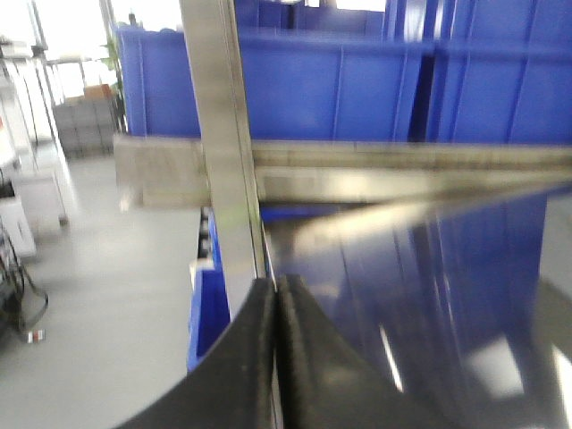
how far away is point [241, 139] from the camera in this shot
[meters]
0.592 m
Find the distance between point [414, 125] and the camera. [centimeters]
78.1 cm
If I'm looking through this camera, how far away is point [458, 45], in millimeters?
682 mm
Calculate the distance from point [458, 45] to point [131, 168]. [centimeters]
52.4 cm
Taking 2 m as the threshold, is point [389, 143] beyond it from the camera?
No
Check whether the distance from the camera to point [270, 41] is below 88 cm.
Yes
